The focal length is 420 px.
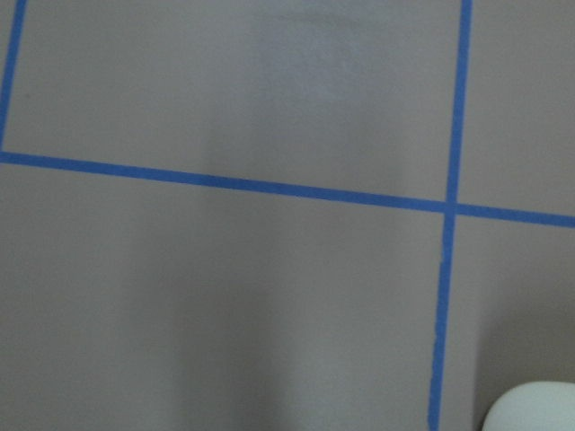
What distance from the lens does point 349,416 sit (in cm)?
35.0

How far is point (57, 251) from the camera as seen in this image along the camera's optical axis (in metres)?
0.36

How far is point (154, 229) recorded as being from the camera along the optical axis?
36.3 cm

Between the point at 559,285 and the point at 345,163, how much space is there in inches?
8.31

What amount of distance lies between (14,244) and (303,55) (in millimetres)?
304

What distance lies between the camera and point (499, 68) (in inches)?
14.53

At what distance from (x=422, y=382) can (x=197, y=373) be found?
19.1 centimetres

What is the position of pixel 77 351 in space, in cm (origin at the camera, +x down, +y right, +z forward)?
(11.8, -18.1, 35.6)

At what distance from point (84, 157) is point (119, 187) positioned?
0.134ft

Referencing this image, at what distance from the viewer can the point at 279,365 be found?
1.160 ft

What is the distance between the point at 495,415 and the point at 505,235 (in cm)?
14.6

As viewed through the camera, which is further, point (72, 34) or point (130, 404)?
point (72, 34)

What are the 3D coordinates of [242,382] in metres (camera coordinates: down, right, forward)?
(0.144, -0.040, 0.353)

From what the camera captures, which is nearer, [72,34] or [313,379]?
[313,379]

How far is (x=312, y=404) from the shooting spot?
351 mm

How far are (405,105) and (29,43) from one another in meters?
0.34

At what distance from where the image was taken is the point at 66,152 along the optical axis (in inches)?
14.48

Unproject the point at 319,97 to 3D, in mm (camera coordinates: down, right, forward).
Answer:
(-104, 27, 369)

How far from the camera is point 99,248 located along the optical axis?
0.36 m

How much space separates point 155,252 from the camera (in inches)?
14.22
